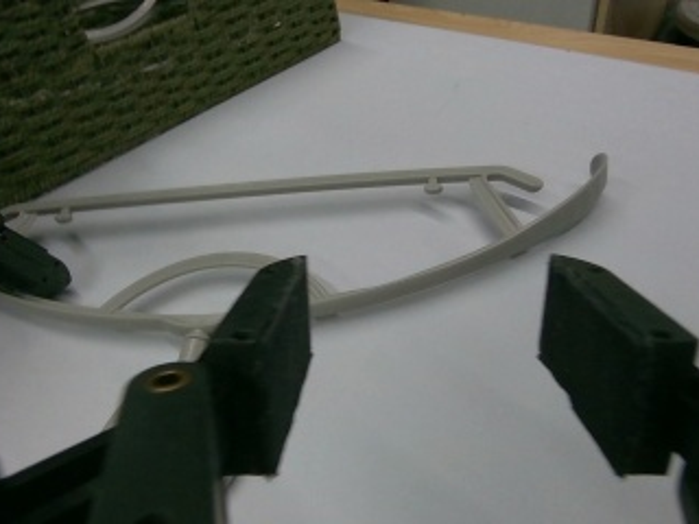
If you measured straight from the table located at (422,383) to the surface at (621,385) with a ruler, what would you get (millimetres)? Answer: Approx. 131 millimetres.
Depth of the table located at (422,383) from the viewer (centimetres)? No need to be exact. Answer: Approx. 20 centimetres.
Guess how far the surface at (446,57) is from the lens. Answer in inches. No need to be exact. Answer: Approx. 17 inches.
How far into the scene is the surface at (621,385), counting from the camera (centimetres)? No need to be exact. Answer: Approx. 7 centimetres.
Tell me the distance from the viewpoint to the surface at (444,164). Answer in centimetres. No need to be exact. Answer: Approx. 31 centimetres.
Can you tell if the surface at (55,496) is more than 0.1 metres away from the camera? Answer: No.
